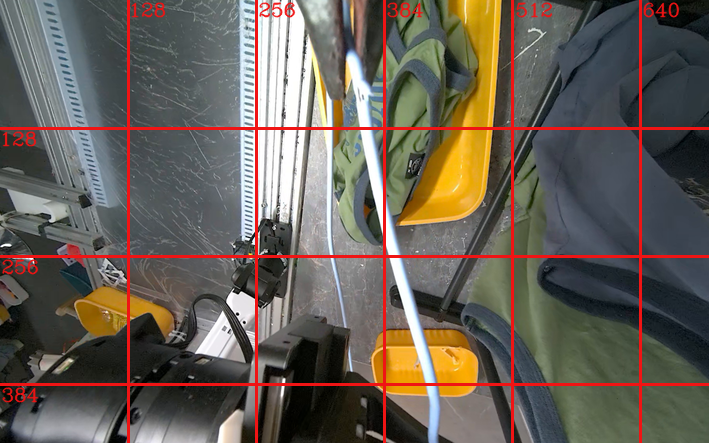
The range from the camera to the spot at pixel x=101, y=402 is 0.109 m.
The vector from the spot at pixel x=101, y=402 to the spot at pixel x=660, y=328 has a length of 0.306 m.
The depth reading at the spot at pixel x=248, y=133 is 0.511 m.
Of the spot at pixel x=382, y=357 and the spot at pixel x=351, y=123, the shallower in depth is the spot at pixel x=351, y=123.
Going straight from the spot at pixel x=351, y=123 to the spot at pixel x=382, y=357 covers 0.564 m.
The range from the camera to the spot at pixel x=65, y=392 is 0.111 m.
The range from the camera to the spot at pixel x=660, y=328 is 0.167 m.
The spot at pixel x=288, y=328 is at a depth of 0.119 m.
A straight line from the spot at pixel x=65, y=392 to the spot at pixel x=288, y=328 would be 0.101 m long.
